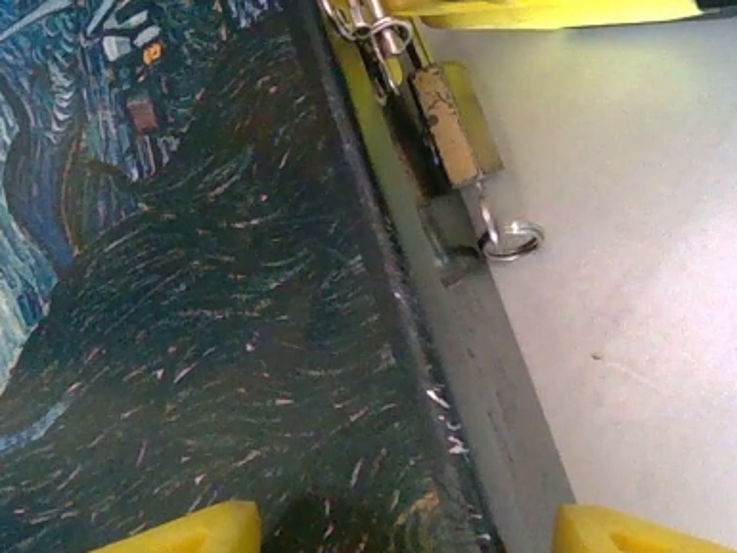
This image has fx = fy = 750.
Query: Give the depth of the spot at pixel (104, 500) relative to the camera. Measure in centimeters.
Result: ~10.1 centimeters
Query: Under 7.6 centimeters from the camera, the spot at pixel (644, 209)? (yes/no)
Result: no
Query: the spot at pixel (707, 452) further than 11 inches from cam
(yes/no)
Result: no
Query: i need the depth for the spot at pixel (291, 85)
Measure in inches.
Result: ~3.8 inches
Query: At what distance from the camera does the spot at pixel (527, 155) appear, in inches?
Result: ~7.1 inches
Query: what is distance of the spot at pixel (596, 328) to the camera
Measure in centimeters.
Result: ~16.6 centimeters
